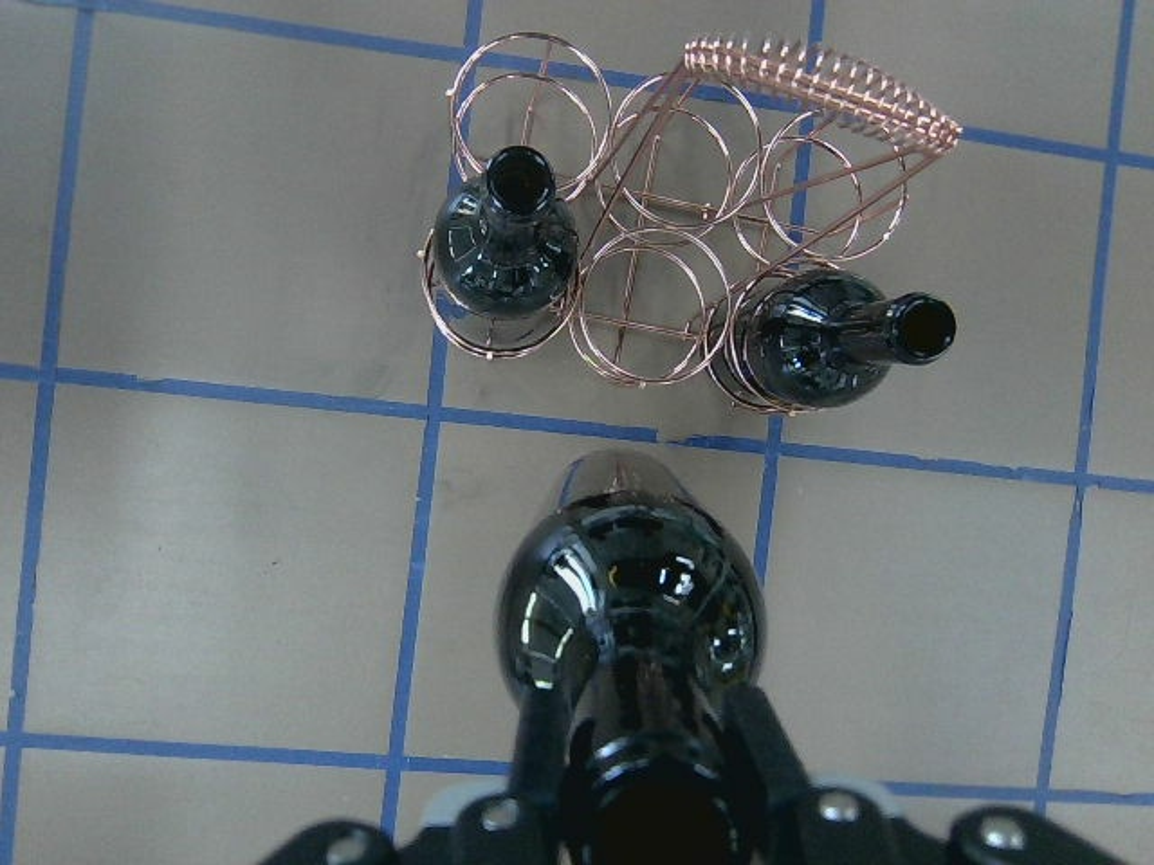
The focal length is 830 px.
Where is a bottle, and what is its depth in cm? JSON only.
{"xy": [502, 233], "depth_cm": 34.2}
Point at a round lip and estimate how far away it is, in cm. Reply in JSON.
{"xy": [518, 175], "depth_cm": 31.1}
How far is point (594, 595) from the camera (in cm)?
20.0
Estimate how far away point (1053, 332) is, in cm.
61.2
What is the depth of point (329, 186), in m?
0.549
